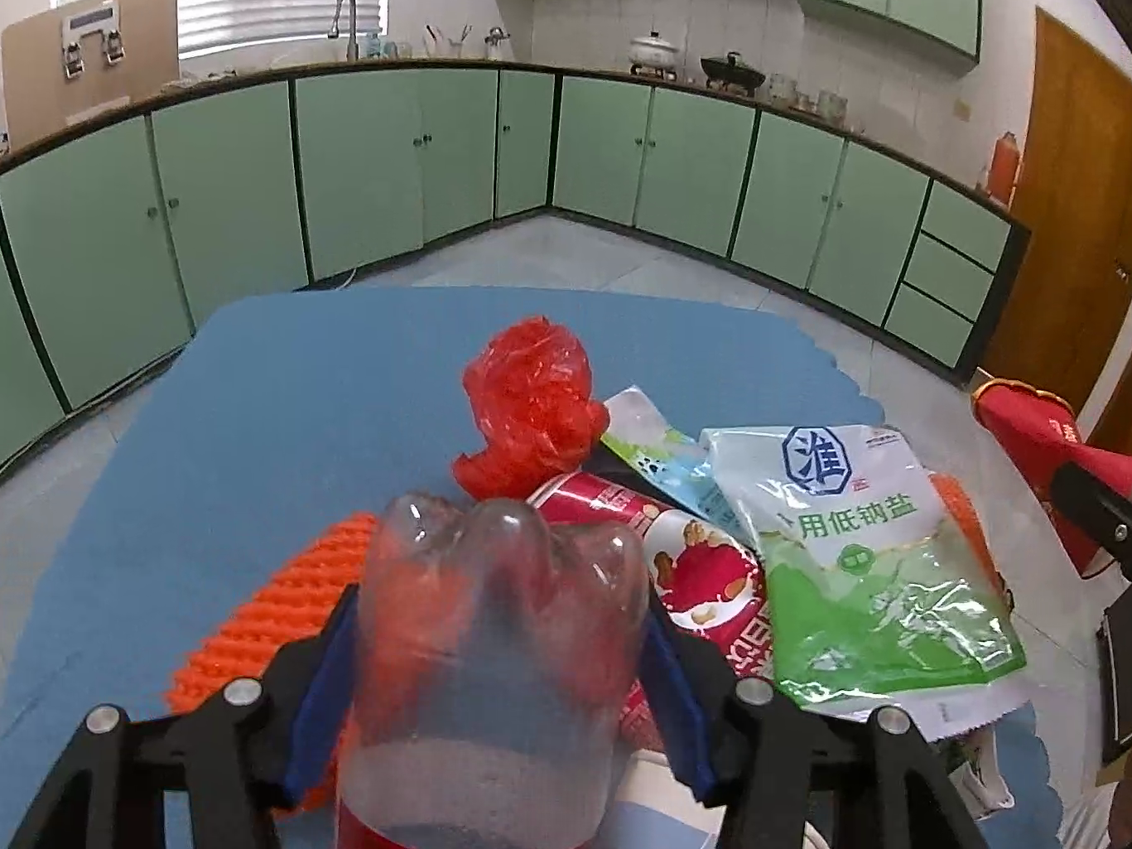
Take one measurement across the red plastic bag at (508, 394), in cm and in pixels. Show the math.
Real size ≈ 6.3 cm
Edges: (483, 350), (555, 476)
Apparent size = √((555 - 483)² + (476 - 350)²) = 145 px
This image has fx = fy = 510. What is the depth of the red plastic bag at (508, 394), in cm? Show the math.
Distance = focal length × real size / apparent size = 510 × 6.3 / 145 = 22.2 cm
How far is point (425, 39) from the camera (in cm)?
171.2
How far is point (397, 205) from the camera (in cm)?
160.7
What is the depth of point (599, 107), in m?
1.84
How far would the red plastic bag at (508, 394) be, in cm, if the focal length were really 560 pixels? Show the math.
Distance = focal length × real size / apparent size = 560 × 6.3 / 145 = 24.3 cm
